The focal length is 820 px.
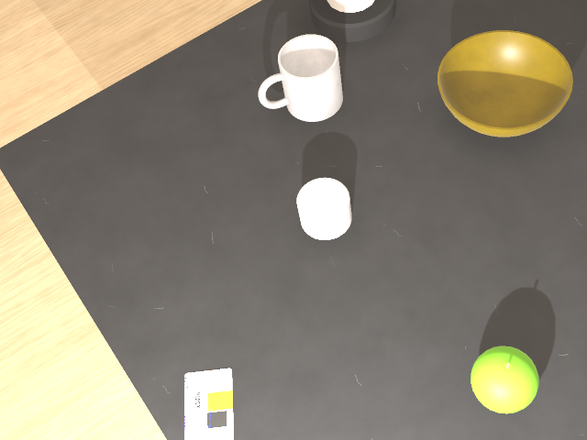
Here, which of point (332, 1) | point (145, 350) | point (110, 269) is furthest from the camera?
point (332, 1)

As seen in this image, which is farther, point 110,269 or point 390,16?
point 390,16

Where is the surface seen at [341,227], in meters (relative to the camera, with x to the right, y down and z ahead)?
(0.058, 0.009, 0.987)

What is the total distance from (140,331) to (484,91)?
54.2 cm

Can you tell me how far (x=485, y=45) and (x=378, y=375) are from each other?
47.0cm

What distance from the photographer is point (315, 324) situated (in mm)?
941

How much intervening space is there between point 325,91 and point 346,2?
6.42 inches

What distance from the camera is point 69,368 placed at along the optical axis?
171.5 centimetres

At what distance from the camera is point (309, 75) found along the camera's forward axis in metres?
1.134

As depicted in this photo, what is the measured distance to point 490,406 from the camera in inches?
32.67

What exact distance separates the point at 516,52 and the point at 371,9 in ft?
0.695

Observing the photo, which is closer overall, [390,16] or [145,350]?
[145,350]

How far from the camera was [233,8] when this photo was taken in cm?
224.0

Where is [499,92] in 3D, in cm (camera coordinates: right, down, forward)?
(27.3, -16.9, 108.6)

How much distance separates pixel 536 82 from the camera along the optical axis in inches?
42.27

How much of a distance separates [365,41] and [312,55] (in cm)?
10.8

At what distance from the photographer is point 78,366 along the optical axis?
5.625ft

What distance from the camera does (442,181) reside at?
3.363 feet

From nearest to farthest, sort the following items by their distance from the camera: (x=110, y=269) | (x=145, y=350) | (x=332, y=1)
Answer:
(x=145, y=350)
(x=110, y=269)
(x=332, y=1)

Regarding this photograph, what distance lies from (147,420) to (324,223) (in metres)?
0.839

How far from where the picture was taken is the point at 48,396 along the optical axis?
1686 mm

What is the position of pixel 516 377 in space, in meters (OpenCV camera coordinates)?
(0.222, 0.156, 0.814)
